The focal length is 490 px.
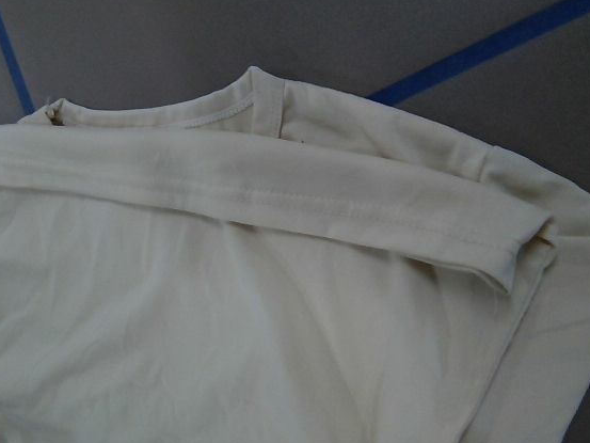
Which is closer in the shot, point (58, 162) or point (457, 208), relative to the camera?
point (457, 208)

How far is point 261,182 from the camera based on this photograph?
0.273m

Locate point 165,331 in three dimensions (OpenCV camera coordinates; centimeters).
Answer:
(-8.0, 6.8, 30.4)

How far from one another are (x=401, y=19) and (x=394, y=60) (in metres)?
0.020

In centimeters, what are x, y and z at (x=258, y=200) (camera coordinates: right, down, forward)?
(-2.0, -1.2, 27.5)

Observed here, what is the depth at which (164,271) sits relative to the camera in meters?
0.302

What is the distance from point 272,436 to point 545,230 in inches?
7.10

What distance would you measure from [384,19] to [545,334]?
0.559 feet

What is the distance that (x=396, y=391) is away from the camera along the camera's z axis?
257 mm

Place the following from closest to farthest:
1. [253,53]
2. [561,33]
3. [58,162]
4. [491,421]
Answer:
[561,33] → [491,421] → [253,53] → [58,162]

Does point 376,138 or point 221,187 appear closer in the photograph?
point 376,138

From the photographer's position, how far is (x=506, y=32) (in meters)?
0.230

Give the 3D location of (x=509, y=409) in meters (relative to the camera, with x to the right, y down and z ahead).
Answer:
(0.103, 0.090, 0.239)

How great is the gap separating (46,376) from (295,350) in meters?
0.192

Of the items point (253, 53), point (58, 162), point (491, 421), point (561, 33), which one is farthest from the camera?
point (58, 162)

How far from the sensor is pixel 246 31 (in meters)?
0.277

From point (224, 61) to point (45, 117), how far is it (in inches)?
5.49

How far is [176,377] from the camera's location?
0.990 feet

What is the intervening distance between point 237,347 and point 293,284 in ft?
0.171

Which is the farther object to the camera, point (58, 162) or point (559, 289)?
point (58, 162)

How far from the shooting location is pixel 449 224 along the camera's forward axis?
239 millimetres

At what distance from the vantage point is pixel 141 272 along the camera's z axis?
30.9cm

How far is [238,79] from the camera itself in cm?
28.1
